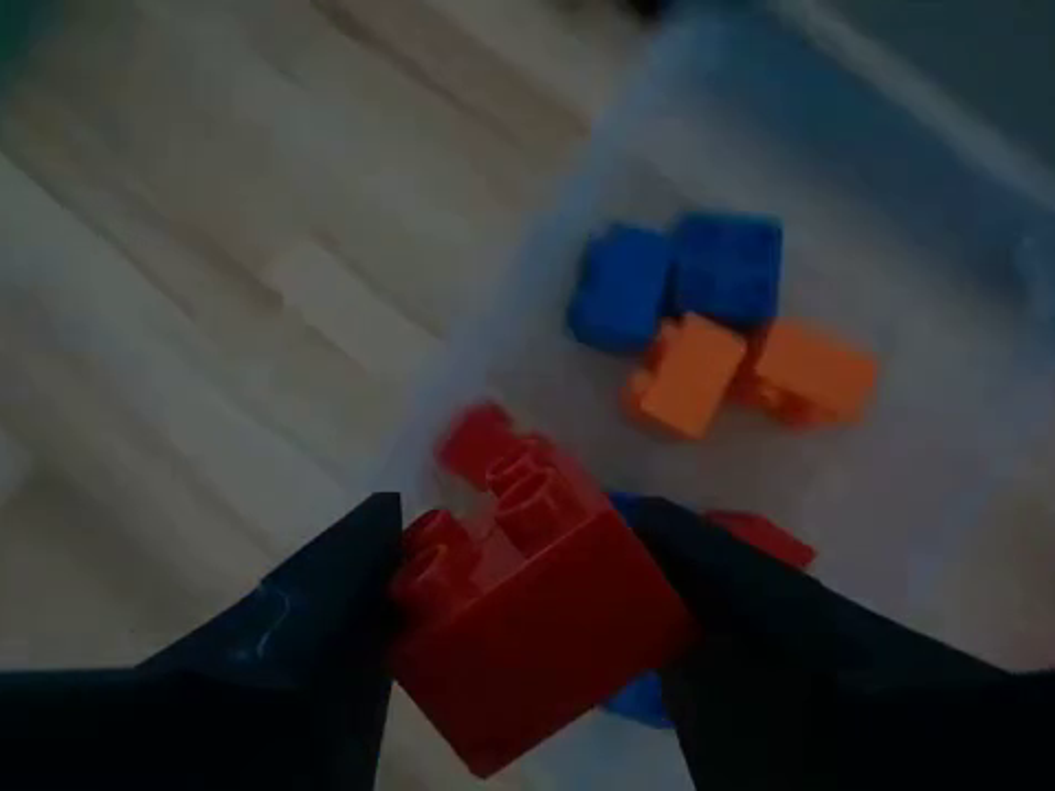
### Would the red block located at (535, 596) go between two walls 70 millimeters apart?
yes

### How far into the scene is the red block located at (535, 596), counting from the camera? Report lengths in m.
0.078 meters

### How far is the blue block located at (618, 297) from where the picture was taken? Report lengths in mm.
207 millimeters

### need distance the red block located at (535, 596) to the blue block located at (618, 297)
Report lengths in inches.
5.7 inches

